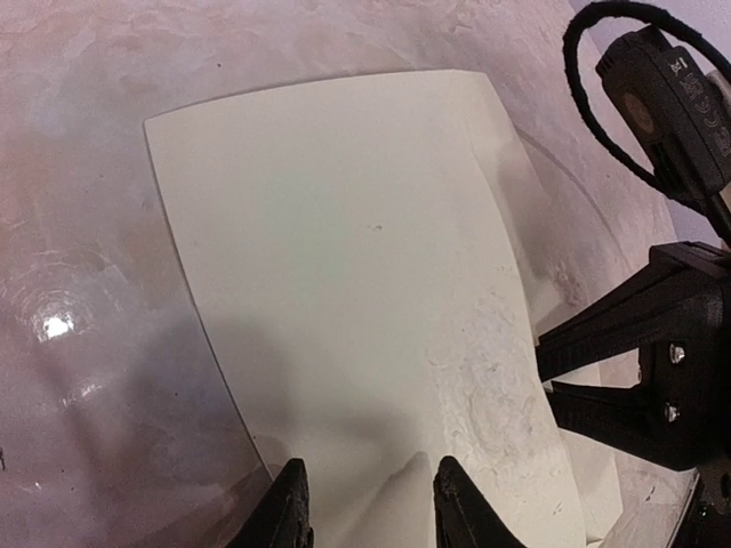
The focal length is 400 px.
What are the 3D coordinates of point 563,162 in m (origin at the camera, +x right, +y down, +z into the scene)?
(0.122, -0.069, 0.223)

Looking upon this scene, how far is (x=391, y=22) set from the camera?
0.164m

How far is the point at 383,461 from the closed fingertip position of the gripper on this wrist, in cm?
1.7

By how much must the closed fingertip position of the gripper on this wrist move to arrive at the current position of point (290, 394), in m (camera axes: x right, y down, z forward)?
(-0.021, -0.019, 0.008)

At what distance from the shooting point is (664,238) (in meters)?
0.330

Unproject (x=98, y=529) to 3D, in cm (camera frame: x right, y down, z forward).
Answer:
(-6.3, 6.0, 6.7)

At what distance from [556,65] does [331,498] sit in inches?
13.00

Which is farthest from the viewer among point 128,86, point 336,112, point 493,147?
point 493,147

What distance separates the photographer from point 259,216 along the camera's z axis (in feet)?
0.357

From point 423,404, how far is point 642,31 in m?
0.135

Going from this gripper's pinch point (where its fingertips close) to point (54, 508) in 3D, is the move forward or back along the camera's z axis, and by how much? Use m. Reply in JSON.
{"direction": "back", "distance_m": 0.032}

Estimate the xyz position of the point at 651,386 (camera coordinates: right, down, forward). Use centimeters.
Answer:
(9.7, 3.8, 11.0)

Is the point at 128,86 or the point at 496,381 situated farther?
the point at 496,381

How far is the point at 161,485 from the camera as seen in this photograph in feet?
0.259

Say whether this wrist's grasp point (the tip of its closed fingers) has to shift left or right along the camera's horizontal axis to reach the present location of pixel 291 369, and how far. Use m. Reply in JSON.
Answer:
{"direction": "left", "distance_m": 0.021}

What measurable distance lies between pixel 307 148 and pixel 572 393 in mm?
123

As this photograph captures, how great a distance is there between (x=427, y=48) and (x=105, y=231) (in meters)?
0.163

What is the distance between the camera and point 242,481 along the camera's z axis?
90 millimetres

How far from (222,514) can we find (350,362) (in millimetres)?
55

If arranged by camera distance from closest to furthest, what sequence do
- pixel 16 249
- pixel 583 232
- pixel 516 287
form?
pixel 16 249 → pixel 516 287 → pixel 583 232

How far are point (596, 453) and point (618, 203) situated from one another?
0.620 ft

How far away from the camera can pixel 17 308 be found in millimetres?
69

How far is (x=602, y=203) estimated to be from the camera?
246 millimetres

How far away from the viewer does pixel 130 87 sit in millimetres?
95

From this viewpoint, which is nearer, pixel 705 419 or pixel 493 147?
pixel 705 419

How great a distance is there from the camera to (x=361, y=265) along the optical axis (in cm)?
12.2

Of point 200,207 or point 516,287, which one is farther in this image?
point 516,287
